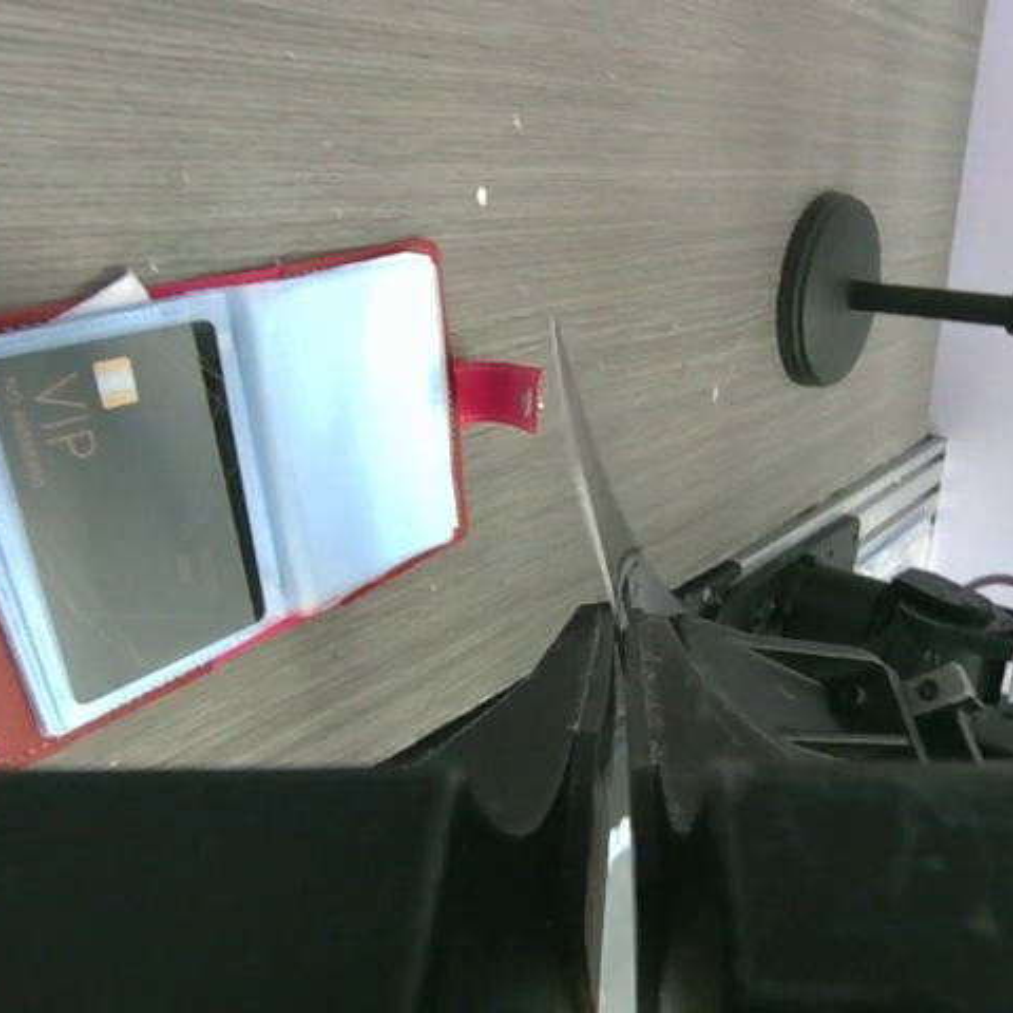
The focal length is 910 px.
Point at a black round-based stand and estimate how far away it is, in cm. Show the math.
Position in the image: (832, 252)
Opposite edges: (812, 384), (843, 195)
Span in the image = √((843 - 812)² + (384 - 195)²) = 192 px
Physical span ≈ 10.4 cm
Distance = focal length × physical span / span in the image = 910 × 10.4 / 192 = 49.3 cm
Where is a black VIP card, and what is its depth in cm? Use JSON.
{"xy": [106, 406], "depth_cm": 20.9}
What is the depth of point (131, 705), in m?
0.234
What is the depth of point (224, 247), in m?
0.234
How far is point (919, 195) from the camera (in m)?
0.628
